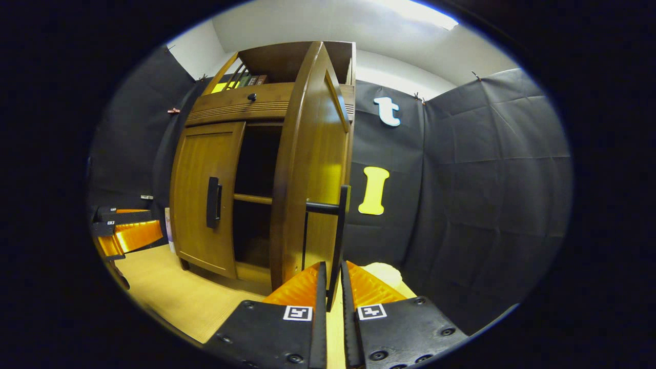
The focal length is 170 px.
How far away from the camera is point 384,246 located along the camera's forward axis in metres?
1.04

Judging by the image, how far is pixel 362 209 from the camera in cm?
102.4

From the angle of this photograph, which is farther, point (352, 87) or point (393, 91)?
point (393, 91)

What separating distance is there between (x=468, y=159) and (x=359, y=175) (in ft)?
2.21

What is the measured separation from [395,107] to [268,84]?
962 mm

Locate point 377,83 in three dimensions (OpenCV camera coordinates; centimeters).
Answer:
(44.0, -108.4, 116.4)

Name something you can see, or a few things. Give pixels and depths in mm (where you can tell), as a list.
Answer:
- shelf (252, 199): 372 mm
- cabinet (233, 105): 375 mm
- table (174, 297)

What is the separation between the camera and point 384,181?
1016 mm

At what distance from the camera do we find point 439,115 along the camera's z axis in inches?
33.75

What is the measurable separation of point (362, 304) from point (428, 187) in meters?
1.10

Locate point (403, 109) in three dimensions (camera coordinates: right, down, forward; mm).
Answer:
(559, -669, 1016)

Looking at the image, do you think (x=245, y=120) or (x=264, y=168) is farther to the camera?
(x=264, y=168)

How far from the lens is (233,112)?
373 mm

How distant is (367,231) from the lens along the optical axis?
1.03 metres

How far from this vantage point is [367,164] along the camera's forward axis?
1.00m

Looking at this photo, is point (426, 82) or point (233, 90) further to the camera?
point (426, 82)

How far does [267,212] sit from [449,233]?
0.96m

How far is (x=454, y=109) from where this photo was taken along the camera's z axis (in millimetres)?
700
